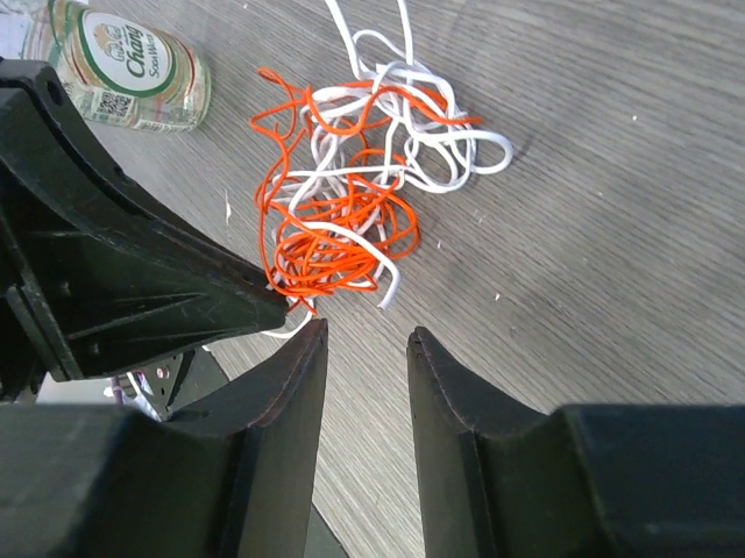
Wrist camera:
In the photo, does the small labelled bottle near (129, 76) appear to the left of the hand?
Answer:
Yes
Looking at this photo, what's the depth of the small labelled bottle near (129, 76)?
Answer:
Looks like 26.2 cm.
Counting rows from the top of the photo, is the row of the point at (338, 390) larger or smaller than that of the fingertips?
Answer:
The row number is larger for the point at (338, 390).
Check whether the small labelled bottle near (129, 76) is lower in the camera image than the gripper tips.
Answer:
No.
